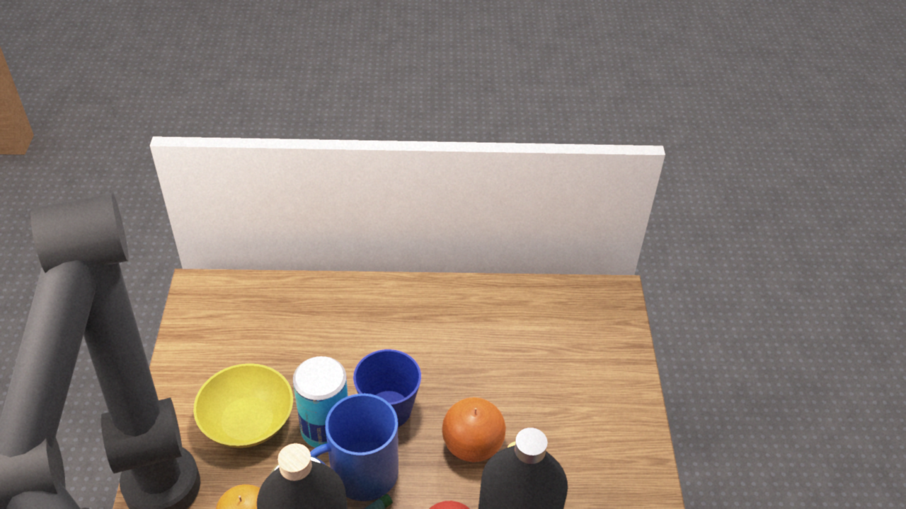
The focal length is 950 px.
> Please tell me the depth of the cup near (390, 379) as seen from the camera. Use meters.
1.29 m
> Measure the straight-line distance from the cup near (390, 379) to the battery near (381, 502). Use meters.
0.18 m
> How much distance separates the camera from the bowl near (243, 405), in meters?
1.28 m
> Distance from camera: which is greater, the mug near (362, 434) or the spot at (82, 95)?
The spot at (82, 95)
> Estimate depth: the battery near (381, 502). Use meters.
1.18 m
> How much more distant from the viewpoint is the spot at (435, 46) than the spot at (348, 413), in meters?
2.26 m
